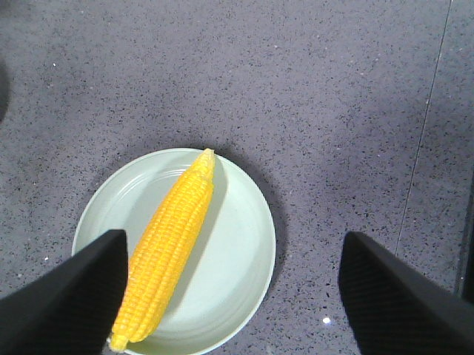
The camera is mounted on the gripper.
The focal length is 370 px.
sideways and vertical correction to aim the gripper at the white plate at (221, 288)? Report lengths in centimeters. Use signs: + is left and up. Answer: 1.2, -15.9
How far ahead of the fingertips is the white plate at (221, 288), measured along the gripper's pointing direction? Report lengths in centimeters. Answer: 17.9
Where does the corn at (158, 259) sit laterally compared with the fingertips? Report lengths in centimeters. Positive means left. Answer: 6.5
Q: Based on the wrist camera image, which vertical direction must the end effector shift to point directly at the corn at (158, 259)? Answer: down
